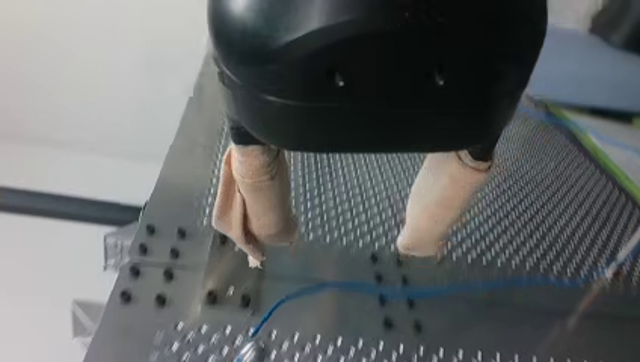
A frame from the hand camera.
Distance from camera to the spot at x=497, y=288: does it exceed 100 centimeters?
no

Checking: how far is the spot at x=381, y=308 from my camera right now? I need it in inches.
18.2

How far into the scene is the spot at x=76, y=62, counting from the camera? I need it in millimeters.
1471

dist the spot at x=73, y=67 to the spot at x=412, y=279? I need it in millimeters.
1422

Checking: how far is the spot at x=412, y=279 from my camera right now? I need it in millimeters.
508

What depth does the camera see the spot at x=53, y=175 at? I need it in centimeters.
152.5

